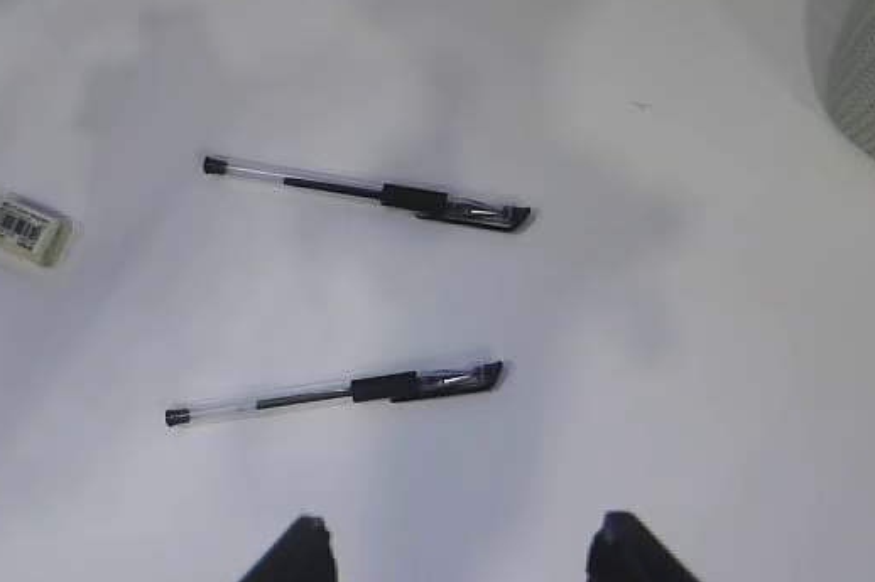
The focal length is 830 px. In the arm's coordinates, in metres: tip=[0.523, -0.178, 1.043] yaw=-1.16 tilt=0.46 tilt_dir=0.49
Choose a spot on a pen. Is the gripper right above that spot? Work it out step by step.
Pen: pixel (431, 203)
Where the gripper would land: (468, 437)
Offset right in the picture ≈ -0.017 m
Offset up in the picture ≈ 0.107 m
Picture right, in the arm's axes = (cos(yaw), sin(yaw)) = (cos(-1.16), sin(-1.16)) = (0.399, -0.917)
Picture up, in the arm's axes = (-sin(yaw), cos(yaw)) = (0.917, 0.399)
Move = offset right × picture right + offset up × picture up = -0.017 × (0.399, -0.917) + 0.107 × (0.917, 0.399) = (0.091, 0.058) m
Goal = tip + move = (0.523, -0.178) + (0.091, 0.058) = (0.614, -0.120) m
Distance to move = √(0.091² + 0.058²) = 0.108 m
Lined up (within 0.02 m)? 0.108 ≥ 0.02, so no
